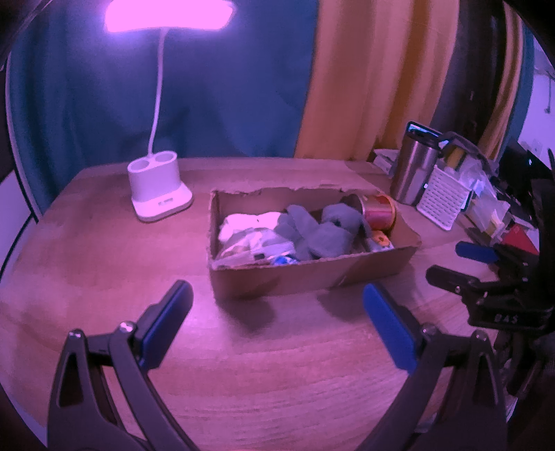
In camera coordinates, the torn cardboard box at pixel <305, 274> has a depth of 0.204 m.
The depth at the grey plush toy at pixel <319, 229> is 0.237 m.
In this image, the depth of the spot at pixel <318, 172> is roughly 0.492 m.
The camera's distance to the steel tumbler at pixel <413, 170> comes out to 0.376 m.
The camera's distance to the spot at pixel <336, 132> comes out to 0.498 m.
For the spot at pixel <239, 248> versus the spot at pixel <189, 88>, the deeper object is the spot at pixel <189, 88>.
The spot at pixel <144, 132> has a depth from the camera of 0.397 m.
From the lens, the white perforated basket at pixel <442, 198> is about 0.349 m away.
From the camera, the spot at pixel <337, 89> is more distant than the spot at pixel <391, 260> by 0.181 m.
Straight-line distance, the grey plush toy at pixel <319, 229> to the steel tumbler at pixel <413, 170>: 0.303 m.
